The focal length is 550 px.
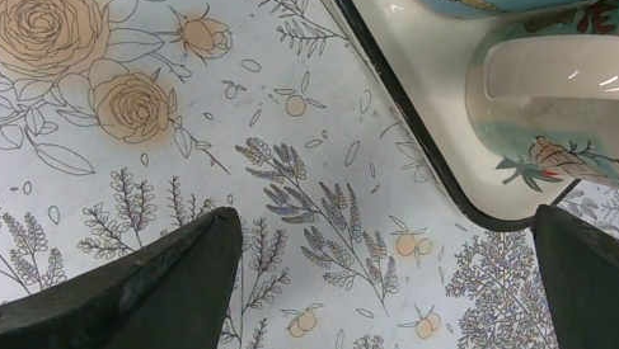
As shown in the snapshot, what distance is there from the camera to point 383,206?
0.26 metres

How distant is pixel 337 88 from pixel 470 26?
7.6 cm

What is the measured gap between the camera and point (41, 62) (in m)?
0.21

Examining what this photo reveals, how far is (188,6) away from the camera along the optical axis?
0.22 meters

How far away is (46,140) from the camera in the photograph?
0.21 meters

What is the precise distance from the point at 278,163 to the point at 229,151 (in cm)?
2.2

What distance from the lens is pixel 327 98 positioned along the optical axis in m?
0.25

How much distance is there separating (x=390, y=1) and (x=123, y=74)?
4.63 inches

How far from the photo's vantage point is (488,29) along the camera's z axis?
0.26 meters

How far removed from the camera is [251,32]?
0.23m

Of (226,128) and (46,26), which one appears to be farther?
(226,128)

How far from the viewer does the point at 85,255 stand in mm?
224

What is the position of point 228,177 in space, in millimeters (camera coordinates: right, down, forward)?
(-33, 1, 238)

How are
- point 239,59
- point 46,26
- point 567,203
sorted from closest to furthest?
point 46,26
point 239,59
point 567,203

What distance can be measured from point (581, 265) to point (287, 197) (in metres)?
0.15

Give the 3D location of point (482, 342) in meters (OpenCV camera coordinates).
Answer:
(0.096, 0.093, 0.298)

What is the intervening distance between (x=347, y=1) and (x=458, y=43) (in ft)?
0.22

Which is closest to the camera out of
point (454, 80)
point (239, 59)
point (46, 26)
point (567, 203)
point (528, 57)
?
point (528, 57)

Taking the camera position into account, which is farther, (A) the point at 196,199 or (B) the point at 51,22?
(A) the point at 196,199

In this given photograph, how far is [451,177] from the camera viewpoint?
256 mm

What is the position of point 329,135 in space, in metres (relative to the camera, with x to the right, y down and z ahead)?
(0.010, -0.018, 0.250)

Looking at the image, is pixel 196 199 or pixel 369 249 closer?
pixel 196 199

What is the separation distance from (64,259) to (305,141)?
10.4 cm
